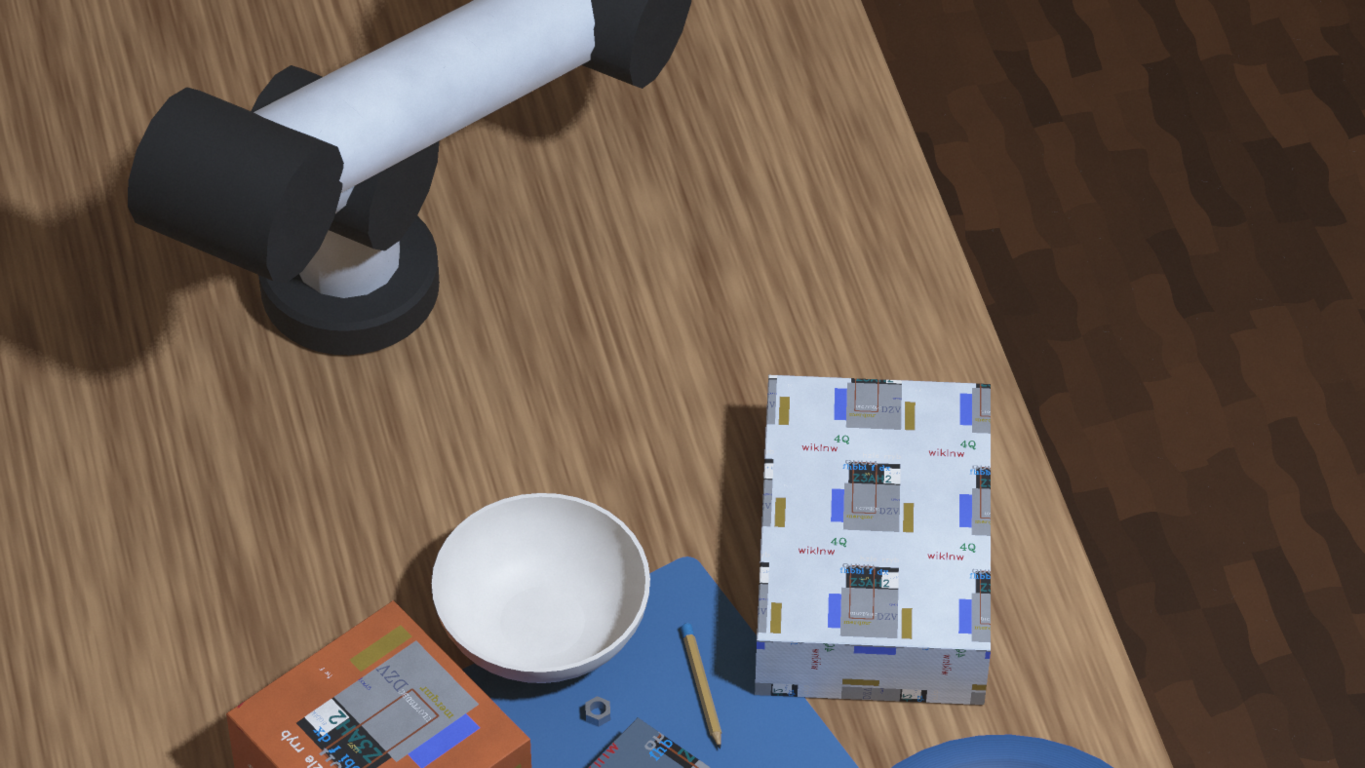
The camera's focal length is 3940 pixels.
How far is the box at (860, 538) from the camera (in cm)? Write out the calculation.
Real size ≈ 14.9 cm
Edge pixels: (762, 535), (990, 544)
Size in the image = √((990 - 762)² + (544 - 535)²) = 228 px
Depth = focal length · real size / size in the image = 3940 · 14.9 / 228 = 257.5 cm
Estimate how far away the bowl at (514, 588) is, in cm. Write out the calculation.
Real size ≈ 14.2 cm
Edge pixels: (432, 588), (648, 588)
Size in the image = 648 - 432 = 216 px
Depth = focal length · real size / size in the image = 3940 · 14.2 / 216 = 259.0 cm
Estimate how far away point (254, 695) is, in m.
2.50
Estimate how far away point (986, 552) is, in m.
2.58
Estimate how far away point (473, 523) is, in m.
2.61
